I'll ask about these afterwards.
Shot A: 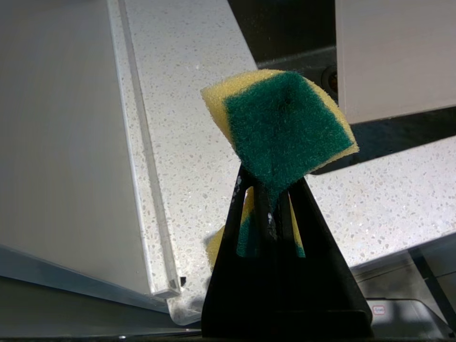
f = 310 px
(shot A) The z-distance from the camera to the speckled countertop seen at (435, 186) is 27.6 centimetres.
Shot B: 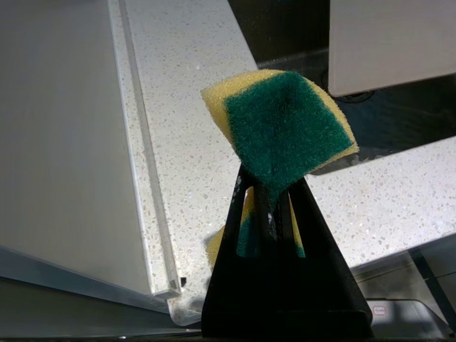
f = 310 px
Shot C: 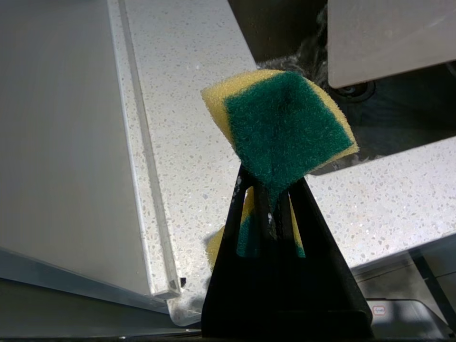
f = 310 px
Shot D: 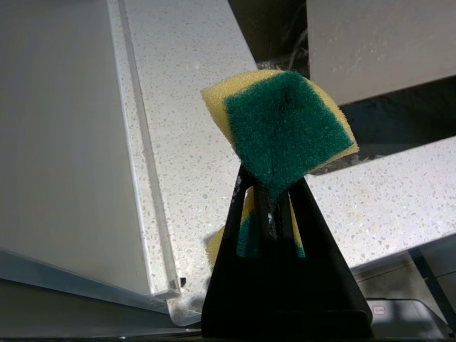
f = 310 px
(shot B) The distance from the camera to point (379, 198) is 27.4 centimetres.
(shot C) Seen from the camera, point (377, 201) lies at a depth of 27.3 centimetres.
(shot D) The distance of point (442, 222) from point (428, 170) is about 5.1 centimetres.
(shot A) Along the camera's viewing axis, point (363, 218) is 26.6 centimetres out.
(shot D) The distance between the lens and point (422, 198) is 27.1 centimetres.
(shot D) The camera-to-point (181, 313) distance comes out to 24.5 centimetres.
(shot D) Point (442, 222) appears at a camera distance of 26.0 centimetres.
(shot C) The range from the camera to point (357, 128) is 63.1 centimetres.
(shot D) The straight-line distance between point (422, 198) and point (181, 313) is 23.3 centimetres.
